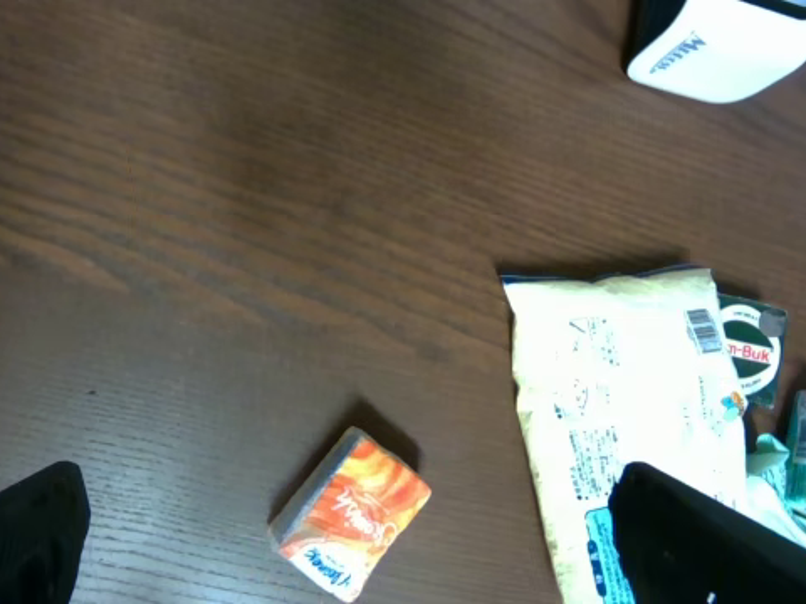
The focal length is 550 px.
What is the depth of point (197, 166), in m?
0.291
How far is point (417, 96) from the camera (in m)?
0.314
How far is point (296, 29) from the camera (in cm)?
30.1
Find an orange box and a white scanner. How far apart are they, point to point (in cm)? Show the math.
Orange box: pixel (350, 514), depth ≈ 27.5 cm
White scanner: pixel (726, 41), depth ≈ 29.5 cm
Offset in the image plane ≈ 32.4 cm
Depth offset = 29.5 - 27.5 = 2.0 cm
Straight-line distance = √(offset in the image plane² + depth offset²) = √(32.4² + 2.0²) = 32.5 cm
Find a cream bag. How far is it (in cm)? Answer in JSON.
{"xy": [625, 386], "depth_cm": 29.6}
